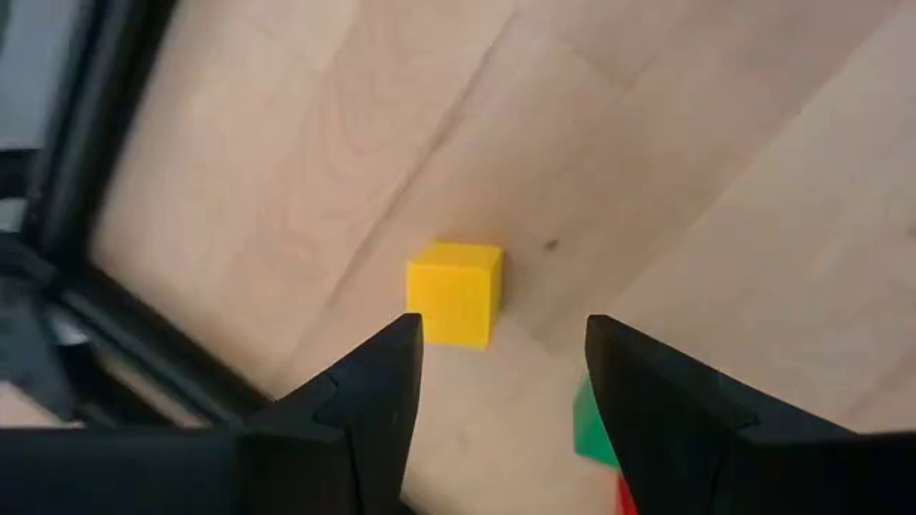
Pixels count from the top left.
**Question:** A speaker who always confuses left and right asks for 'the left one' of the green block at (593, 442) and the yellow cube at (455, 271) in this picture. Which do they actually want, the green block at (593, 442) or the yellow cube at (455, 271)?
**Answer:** The green block

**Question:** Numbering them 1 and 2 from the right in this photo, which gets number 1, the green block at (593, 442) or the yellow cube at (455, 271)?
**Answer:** The green block

